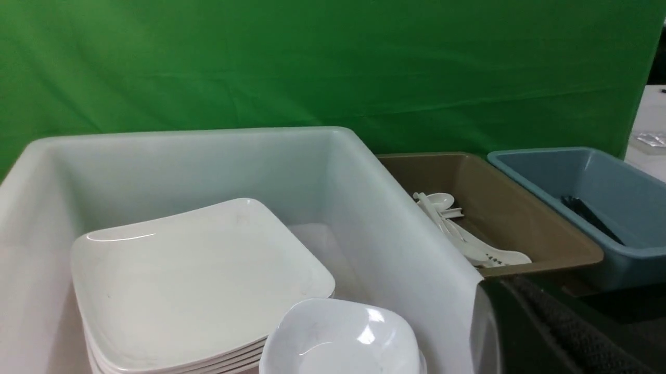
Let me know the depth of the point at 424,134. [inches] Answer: Approximately 28.8 in
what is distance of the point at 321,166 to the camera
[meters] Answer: Approximately 0.652 m
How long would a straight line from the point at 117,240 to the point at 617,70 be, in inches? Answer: Approximately 31.4 in
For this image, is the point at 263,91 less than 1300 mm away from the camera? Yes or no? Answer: Yes
